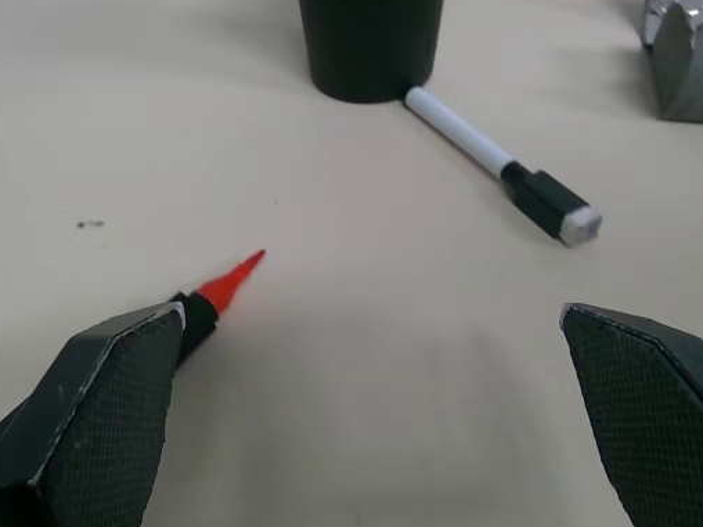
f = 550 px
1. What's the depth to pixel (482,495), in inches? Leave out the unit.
4.8
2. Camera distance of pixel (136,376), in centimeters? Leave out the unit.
7.8
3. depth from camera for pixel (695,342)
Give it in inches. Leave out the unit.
3.1
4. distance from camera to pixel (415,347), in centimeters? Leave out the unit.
15.8
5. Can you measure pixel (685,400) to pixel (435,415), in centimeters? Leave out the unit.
7.9
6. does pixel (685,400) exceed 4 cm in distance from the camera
yes
